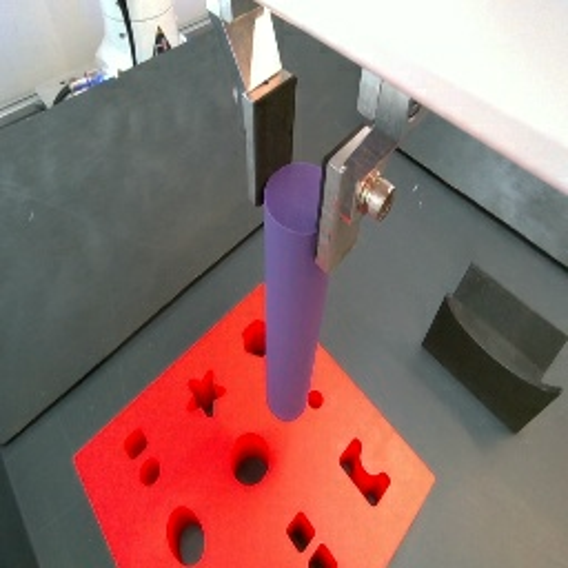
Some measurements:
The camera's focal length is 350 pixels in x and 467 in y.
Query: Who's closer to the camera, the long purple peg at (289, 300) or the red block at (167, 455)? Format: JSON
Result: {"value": "long purple peg"}
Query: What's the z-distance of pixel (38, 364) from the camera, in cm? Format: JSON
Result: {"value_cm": 36.6}
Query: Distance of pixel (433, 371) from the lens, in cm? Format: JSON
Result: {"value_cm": 40.7}
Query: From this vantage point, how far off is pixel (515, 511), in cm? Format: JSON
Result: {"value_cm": 33.6}
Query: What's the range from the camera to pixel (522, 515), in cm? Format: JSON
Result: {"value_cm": 33.4}
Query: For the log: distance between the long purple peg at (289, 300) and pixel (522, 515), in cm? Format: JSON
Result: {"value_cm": 32.5}
